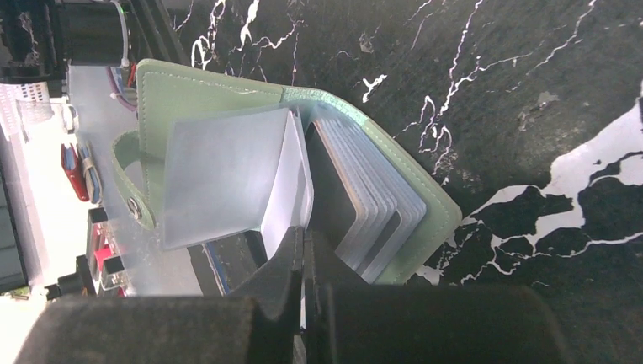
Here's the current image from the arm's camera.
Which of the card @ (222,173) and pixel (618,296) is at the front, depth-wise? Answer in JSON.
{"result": "pixel (618,296)"}
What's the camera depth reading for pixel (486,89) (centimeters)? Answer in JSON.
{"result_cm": 12.1}
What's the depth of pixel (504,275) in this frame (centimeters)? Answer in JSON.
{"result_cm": 12.7}
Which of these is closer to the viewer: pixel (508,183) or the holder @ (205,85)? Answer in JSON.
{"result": "pixel (508,183)"}
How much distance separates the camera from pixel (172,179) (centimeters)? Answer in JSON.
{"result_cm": 16.6}
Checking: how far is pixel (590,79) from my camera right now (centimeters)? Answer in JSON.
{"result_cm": 10.0}
